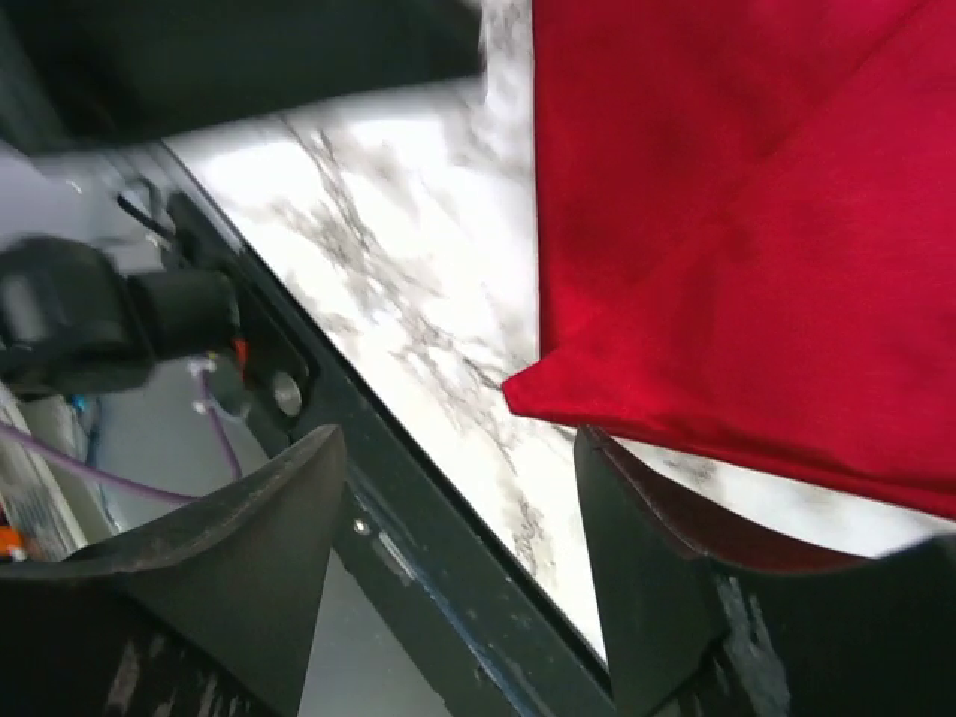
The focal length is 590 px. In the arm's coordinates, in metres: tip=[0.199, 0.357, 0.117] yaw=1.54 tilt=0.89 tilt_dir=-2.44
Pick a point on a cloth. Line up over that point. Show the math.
Cloth: at (744, 160)
Spot straight below the gripper: (625, 362)
Offset right in the picture ≈ 0.034 m
Offset up in the picture ≈ 0.071 m
Picture right, in the arm's axes = (cos(yaw), sin(yaw)) = (cos(1.54), sin(1.54)) = (0.031, 1.000)
Picture up, in the arm's axes = (-sin(yaw), cos(yaw)) = (-1.000, 0.031)
Move = offset right · picture right + offset up · picture up = 0.034 · (0.031, 1.000) + 0.071 · (-1.000, 0.031) = (-0.070, 0.036) m
Target = tip + move = (0.199, 0.357) + (-0.070, 0.036) = (0.129, 0.393) m
Length of the move = √((-0.070)² + 0.036²) = 0.079 m
Already lined up (within 0.02 m)? 0.079 ≥ 0.02, so no
